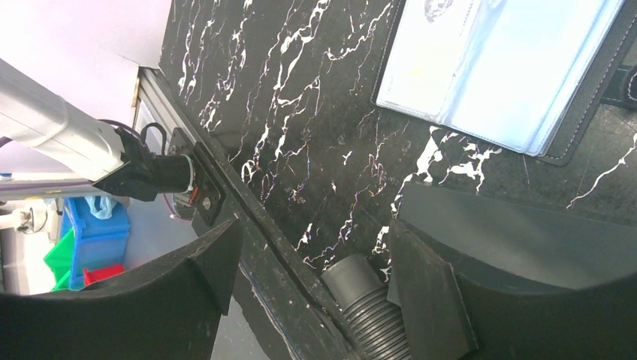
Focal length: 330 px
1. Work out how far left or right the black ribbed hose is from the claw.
Right 34 millimetres
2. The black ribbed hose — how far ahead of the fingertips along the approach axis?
27 millimetres
